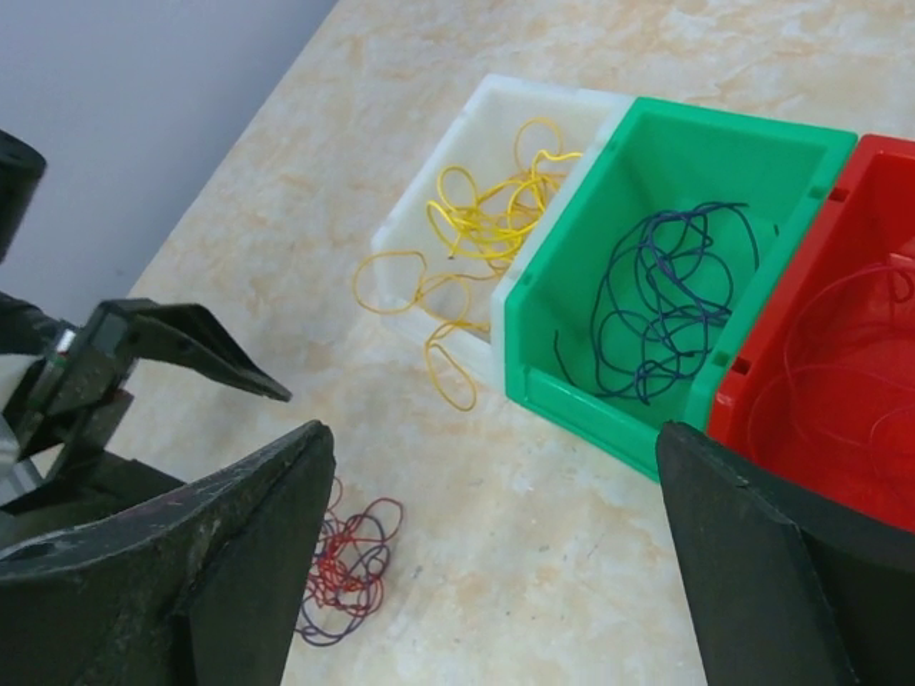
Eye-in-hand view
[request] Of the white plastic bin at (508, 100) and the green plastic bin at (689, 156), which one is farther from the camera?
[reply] the white plastic bin
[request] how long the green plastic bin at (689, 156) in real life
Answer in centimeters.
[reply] approx. 18.3 cm
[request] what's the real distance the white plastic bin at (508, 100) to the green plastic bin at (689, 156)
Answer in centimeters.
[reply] approx. 13.4 cm
